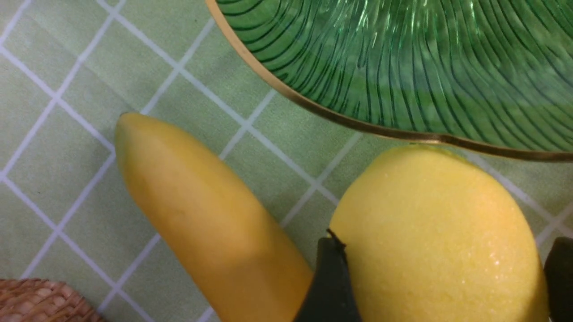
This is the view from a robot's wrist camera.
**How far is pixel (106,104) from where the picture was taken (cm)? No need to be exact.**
Approx. 18 cm

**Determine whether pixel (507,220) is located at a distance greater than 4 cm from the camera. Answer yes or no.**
Yes

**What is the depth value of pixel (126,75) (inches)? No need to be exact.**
Approx. 7 in

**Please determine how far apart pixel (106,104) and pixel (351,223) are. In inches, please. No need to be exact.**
Approx. 5 in

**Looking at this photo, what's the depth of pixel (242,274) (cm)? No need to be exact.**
Approx. 13 cm

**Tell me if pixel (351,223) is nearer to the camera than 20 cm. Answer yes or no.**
Yes

